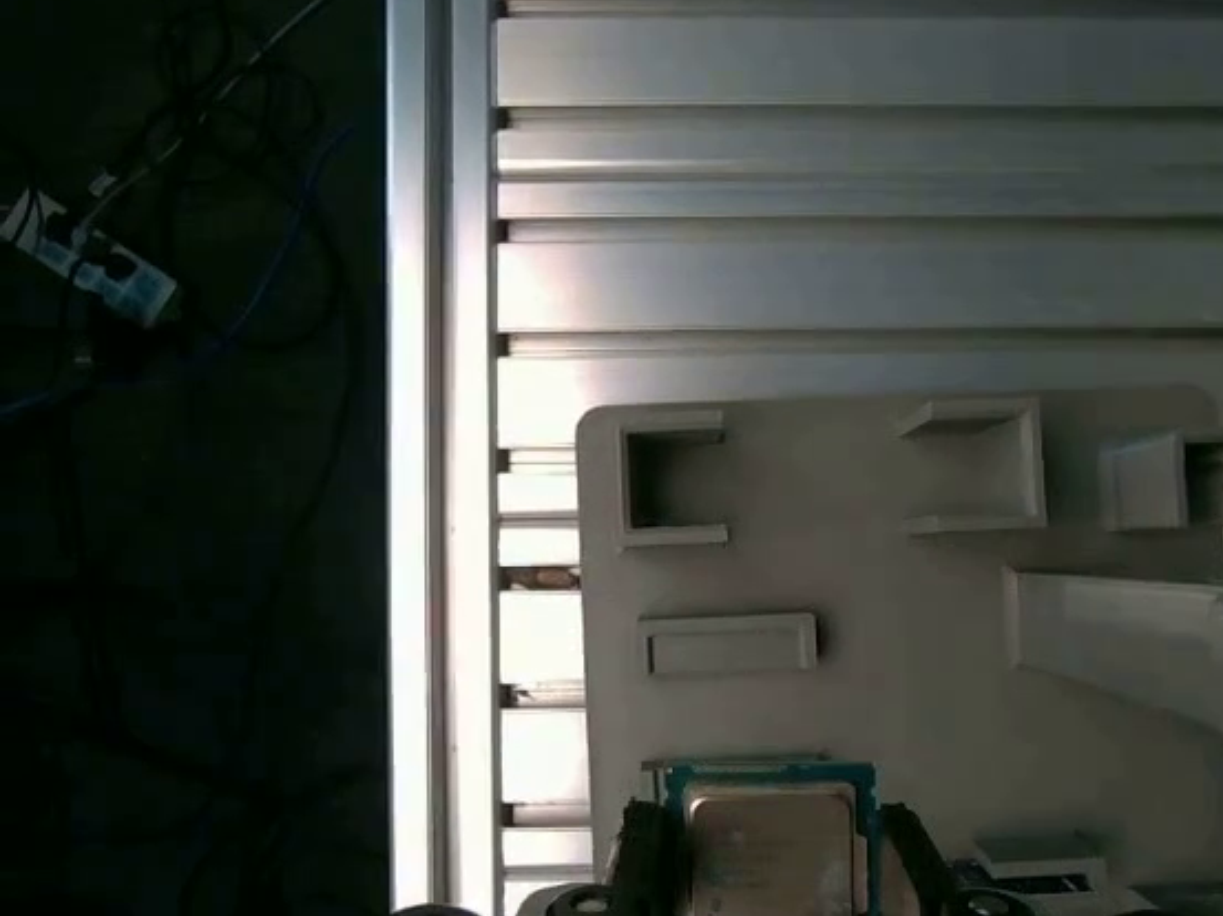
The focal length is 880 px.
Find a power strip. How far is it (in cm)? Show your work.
Position in the image: (89, 275)
Opposite edges: (72, 284), (103, 235)
Apparent span = √((103 − 72)² + (284 − 235)²) = 58 px
Physical span ≈ 7.4 cm
Distance = focal length × physical span ÷ apparent span = 880 × 7.4 ÷ 58 = 112.3 cm
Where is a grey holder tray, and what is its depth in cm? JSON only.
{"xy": [927, 607], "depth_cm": 29.2}
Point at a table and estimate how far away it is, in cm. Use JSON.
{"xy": [887, 167], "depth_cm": 30.6}
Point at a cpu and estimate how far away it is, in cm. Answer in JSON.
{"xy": [768, 870], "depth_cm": 15.1}
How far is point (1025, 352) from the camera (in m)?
0.304
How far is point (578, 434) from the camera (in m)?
0.293
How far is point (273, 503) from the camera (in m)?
1.120
